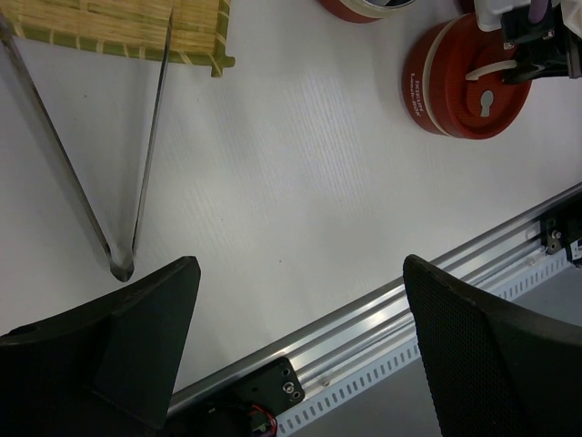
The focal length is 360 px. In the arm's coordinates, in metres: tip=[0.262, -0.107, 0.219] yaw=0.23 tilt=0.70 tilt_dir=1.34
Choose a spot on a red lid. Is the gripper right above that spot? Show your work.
Red lid: at (467, 49)
Where the gripper would land: (223, 187)
Error right in the picture ≈ 0.207 m
Error up in the picture ≈ 0.121 m
Picture right, in the arm's axes = (cos(yaw), sin(yaw)) = (cos(0.23), sin(0.23)) = (0.974, 0.228)
Picture up, in the arm's axes = (-sin(yaw), cos(yaw)) = (-0.228, 0.974)
Move = error right * picture right + error up * picture up = 0.207 * (0.974, 0.228) + 0.121 * (-0.228, 0.974) = (0.174, 0.165) m
New position = tip + move = (0.262, -0.107) + (0.174, 0.165) = (0.436, 0.058) m
Distance to move = sqrt(0.174^2 + 0.165^2) = 0.240 m
Lined up (within 0.02 m)? 0.240 >= 0.02, so no
